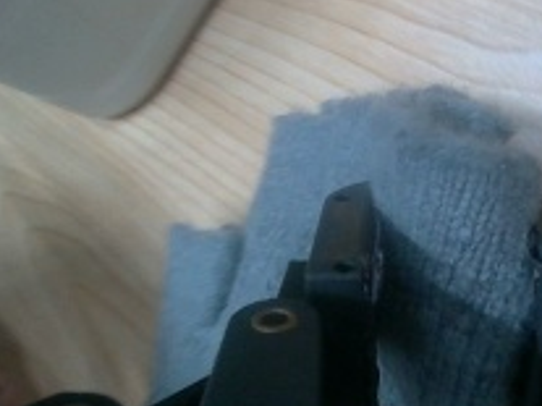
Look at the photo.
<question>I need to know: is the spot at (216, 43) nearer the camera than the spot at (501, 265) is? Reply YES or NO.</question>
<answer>NO</answer>
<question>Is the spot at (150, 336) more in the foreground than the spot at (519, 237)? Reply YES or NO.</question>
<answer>NO</answer>
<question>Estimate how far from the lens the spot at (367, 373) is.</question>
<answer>0.077 m or so.</answer>
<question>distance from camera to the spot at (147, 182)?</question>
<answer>Roughly 0.201 m.</answer>
